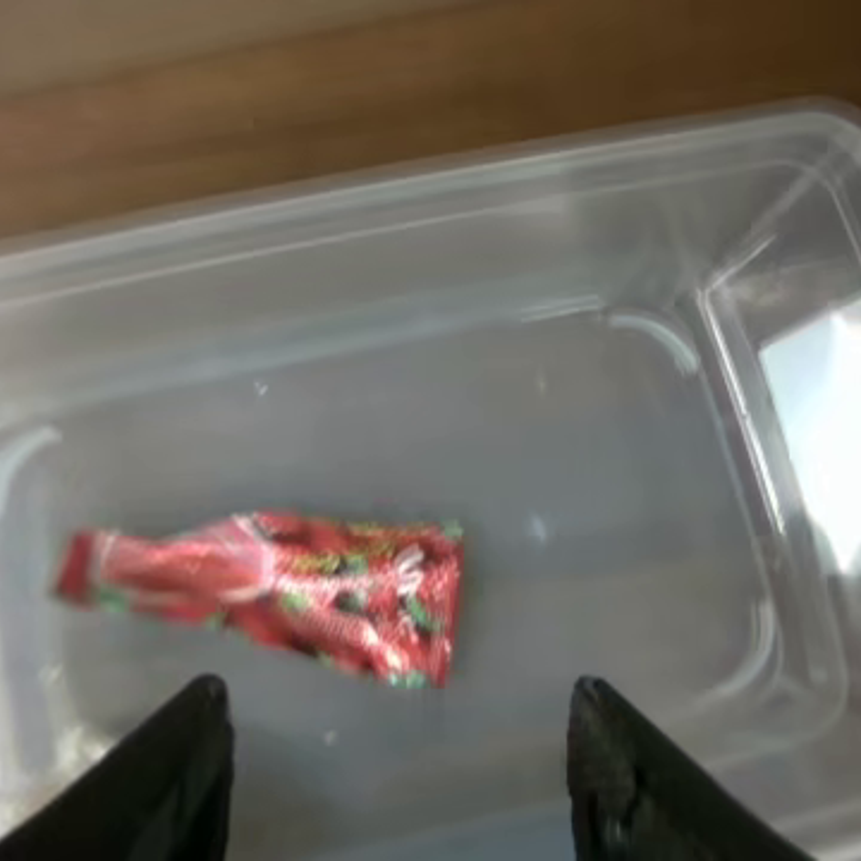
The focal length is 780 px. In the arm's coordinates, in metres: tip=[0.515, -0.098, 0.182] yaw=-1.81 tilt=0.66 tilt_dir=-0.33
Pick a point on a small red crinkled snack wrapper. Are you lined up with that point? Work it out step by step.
Small red crinkled snack wrapper: at (336, 587)
Spot straight below the gripper: (366, 647)
Error right in the image ~ -0.011 m
Error up in the image ~ 0.019 m
Image right, in the arm's axes = (cos(yaw), sin(yaw)) = (cos(-1.81), sin(-1.81)) = (-0.237, -0.972)
Image up, in the arm's axes = (-sin(yaw), cos(yaw)) = (0.972, -0.237)
Move = error right * image right + error up * image up = -0.011 * (-0.237, -0.972) + 0.019 * (0.972, -0.237) = (0.021, 0.006) m
New position = tip + move = (0.515, -0.098) + (0.021, 0.006) = (0.536, -0.092) m
Length of the move = sqrt(0.021**2 + 0.006**2) = 0.022 m
Lined up (within 0.02 m)? 0.022 >= 0.02, so no
